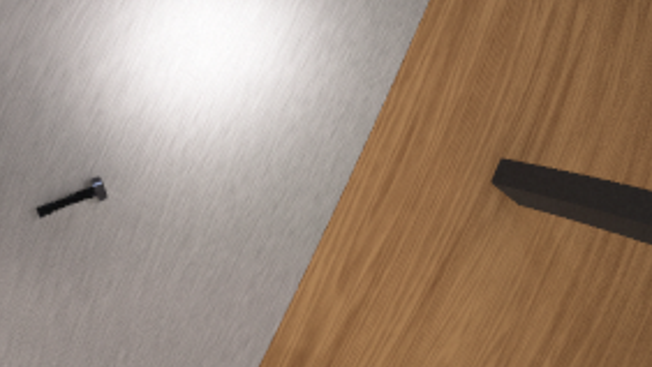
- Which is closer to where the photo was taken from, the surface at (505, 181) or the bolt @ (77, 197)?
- the bolt @ (77, 197)
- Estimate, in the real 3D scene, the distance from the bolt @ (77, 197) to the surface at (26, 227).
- 3.9 cm
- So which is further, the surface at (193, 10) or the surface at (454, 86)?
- the surface at (454, 86)
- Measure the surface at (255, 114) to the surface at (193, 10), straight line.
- 8.0 cm
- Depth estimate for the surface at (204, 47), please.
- 33.1 cm
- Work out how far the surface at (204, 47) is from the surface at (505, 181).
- 137.1 cm
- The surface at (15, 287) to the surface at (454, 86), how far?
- 135.7 cm
